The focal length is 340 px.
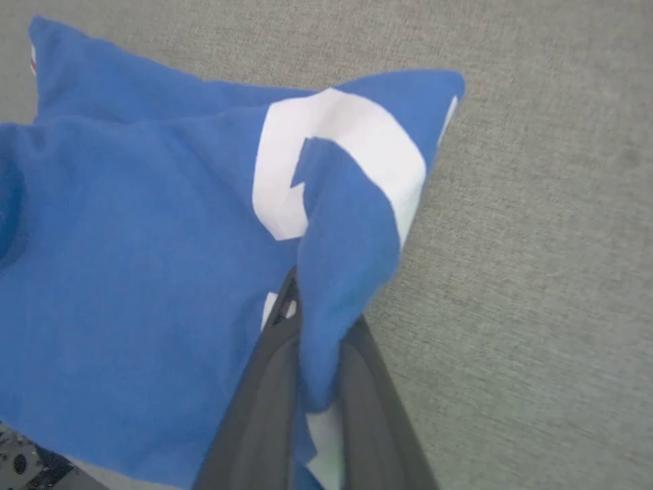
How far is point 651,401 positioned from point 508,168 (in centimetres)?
9.1

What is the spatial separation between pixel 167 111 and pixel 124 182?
37mm

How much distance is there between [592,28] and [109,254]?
22.0 cm

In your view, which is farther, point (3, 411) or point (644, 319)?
point (3, 411)

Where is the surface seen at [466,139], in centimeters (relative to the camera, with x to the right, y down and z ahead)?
(5.4, -4.1, 13.4)

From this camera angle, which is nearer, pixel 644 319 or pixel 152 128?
pixel 644 319

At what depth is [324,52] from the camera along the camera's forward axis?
0.143m

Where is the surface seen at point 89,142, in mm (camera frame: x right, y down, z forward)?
(-104, -45, 138)

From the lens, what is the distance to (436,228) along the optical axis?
13.1cm

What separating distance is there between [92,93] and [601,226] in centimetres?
21.8

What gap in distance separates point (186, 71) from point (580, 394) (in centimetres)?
20.8

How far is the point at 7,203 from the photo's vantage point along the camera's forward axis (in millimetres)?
142

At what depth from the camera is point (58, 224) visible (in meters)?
0.145

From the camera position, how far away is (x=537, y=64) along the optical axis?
0.440 ft

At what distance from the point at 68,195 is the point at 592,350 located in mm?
218

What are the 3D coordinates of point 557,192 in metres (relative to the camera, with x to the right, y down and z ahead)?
(0.084, -0.019, 0.126)

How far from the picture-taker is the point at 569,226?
0.123 metres

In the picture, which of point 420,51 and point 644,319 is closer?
point 644,319

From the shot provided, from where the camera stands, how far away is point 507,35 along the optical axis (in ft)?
0.448

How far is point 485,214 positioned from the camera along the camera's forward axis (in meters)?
0.129

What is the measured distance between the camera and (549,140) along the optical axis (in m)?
0.129
